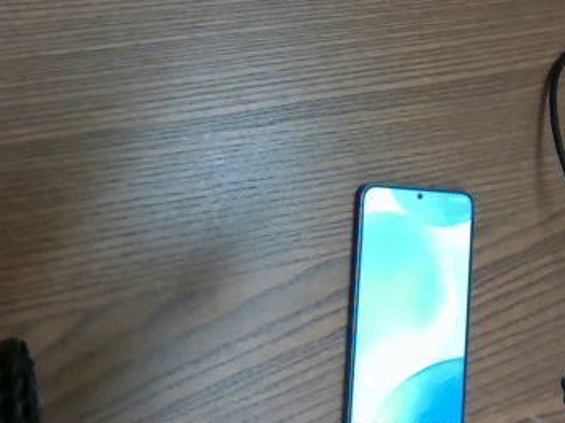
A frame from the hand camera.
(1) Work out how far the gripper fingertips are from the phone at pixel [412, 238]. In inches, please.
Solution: About 8.9 inches straight-line.
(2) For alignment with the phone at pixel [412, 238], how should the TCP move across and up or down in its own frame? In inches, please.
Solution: Go 2.9 inches right and 3.7 inches down.
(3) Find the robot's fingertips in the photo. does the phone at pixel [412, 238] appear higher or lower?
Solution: The phone at pixel [412, 238] is higher in the photo.
